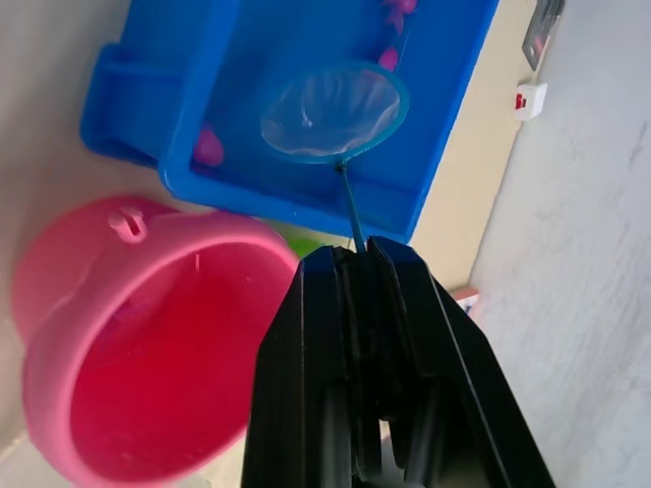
So how far away from us is pixel 564,420 in this picture?
[A] 35.1 centimeters
[B] 65.1 centimeters
[B]
From this vantage point, how far off is pixel 534,224?
[A] 65.6 centimeters
[B] 28.6 centimeters
[C] 43.3 centimeters
[A]
Which sits closer to the camera, pixel 102,27 or pixel 208,23, in this frame?
[A] pixel 102,27
[B] pixel 208,23
[B]
